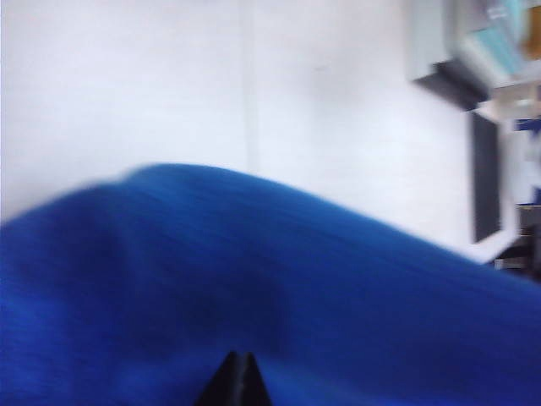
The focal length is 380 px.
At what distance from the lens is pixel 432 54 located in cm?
50.3

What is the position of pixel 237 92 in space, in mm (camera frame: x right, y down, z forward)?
(-28, -79, 274)

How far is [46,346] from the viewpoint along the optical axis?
0.507ft

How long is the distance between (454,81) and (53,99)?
57.0cm

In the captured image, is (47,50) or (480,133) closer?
(47,50)

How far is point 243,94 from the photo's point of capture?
0.279 m

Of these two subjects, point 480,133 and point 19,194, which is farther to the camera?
point 480,133

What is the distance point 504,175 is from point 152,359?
1.099 metres

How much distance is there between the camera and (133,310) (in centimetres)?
17.3

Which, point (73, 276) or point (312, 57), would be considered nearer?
point (73, 276)

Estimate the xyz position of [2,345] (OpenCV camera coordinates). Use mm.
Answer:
(-105, 54, 147)

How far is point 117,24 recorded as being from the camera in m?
0.205

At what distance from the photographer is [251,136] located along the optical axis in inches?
11.21

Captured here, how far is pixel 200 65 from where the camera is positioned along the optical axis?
24.8 cm

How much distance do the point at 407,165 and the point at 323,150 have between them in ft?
0.704

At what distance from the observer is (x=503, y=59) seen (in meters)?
0.618

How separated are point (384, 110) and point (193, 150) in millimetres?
302
